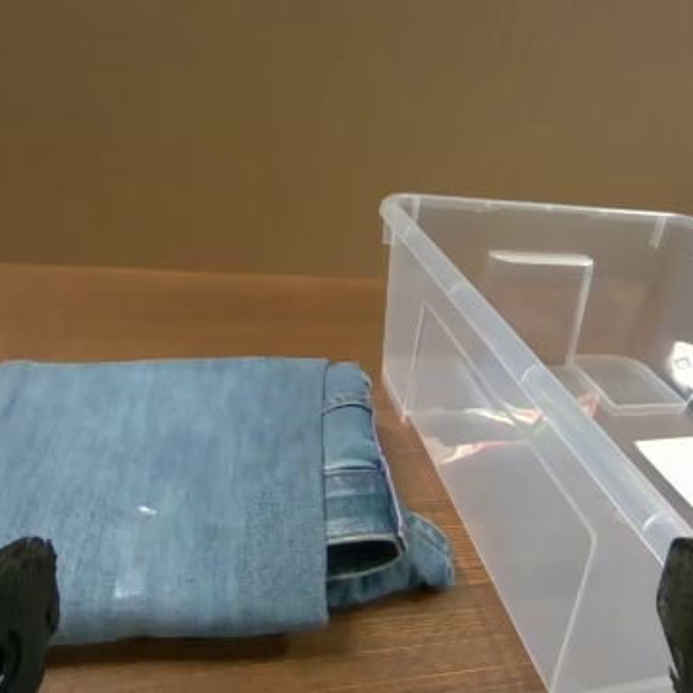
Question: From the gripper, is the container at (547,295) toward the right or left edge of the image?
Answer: right

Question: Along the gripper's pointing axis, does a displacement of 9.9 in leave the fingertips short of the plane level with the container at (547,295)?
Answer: yes

